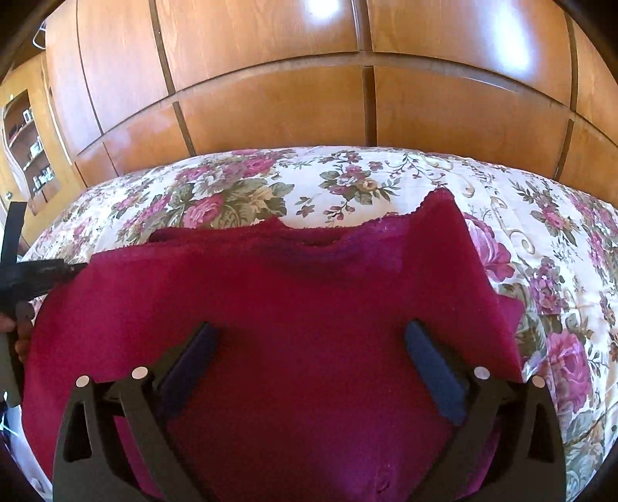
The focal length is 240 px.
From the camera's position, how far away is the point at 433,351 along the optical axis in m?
0.08

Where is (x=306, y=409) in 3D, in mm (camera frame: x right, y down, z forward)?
(-1, 65, 90)

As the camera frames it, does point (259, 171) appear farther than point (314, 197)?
Yes

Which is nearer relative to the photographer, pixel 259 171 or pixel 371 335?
pixel 371 335

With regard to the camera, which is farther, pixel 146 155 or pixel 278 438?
pixel 146 155

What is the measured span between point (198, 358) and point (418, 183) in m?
0.22

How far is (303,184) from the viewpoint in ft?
0.77

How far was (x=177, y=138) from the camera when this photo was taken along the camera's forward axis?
0.43 meters

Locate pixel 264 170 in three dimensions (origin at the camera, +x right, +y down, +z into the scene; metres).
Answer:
(-0.055, -0.109, 0.269)

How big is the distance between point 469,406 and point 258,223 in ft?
0.65

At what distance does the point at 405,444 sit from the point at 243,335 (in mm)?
95

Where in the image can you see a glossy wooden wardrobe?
(309,97)

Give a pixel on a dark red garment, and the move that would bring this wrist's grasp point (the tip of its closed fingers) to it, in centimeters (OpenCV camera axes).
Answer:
[294, 309], offset (-0.9, -1.1, -0.7)

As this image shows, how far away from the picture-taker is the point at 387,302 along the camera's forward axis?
11.8 cm

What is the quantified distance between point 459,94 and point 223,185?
360 millimetres

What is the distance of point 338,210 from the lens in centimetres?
19.8

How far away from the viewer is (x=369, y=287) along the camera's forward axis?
12.4cm

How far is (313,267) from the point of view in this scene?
136mm

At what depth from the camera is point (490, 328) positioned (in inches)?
3.33

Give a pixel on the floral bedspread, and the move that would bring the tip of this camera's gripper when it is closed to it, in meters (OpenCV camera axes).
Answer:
(348,182), offset (0.037, -0.114, 0.095)
